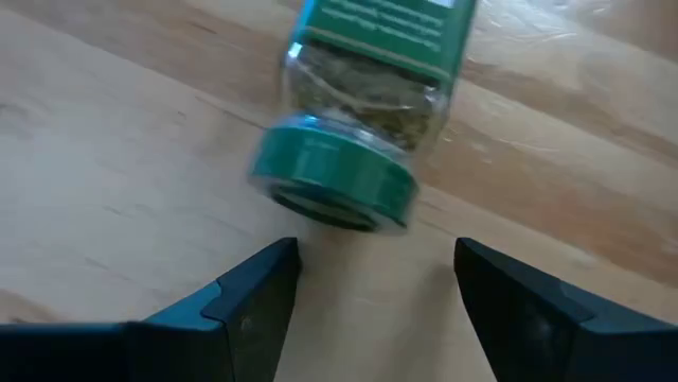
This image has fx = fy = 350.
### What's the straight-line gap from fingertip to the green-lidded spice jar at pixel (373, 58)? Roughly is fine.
around 6cm

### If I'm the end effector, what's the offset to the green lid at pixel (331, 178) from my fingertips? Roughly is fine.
1cm to the left, 3cm up, 2cm back

